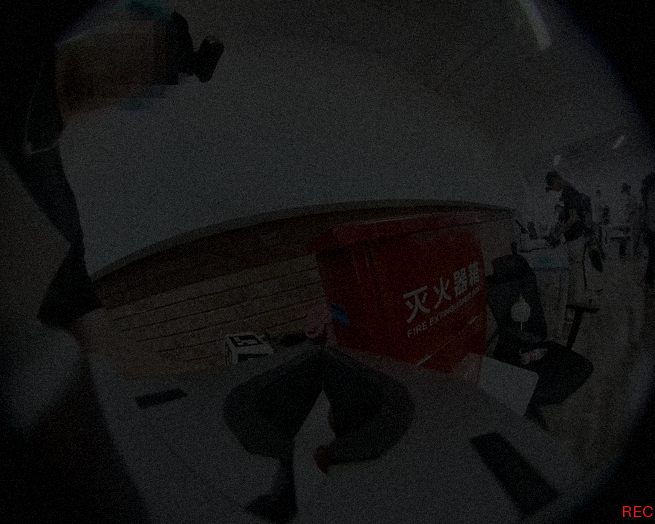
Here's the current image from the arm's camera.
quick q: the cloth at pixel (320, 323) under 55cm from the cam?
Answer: Yes.
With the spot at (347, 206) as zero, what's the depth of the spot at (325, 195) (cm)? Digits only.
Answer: -8.2
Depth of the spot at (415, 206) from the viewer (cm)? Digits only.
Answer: 75.9
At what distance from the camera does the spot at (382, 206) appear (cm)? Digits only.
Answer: 63.1
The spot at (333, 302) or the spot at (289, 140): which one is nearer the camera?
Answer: spot at (333, 302)
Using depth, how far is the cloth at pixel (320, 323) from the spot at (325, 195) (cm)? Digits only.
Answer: 38.4
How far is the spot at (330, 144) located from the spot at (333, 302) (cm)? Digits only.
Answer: 55.2
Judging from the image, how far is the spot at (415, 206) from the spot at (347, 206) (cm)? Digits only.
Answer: 47.8
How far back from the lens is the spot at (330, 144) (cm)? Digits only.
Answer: 48.1
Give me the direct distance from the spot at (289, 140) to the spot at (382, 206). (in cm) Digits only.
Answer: 45.4
